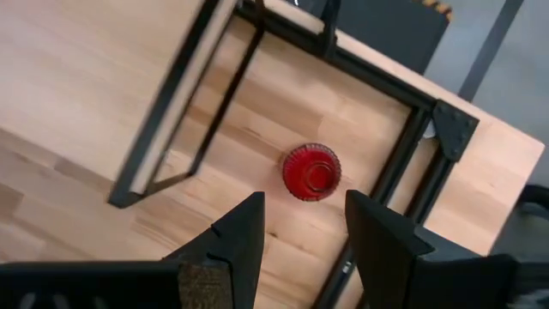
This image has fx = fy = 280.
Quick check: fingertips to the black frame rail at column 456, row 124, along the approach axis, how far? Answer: Approximately 9.4 inches
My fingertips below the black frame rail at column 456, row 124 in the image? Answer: Yes
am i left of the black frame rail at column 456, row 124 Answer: Yes
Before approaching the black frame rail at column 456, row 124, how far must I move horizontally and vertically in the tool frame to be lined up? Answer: 8.3 inches to the right / 1.1 inches down
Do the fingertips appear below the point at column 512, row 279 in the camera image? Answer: No
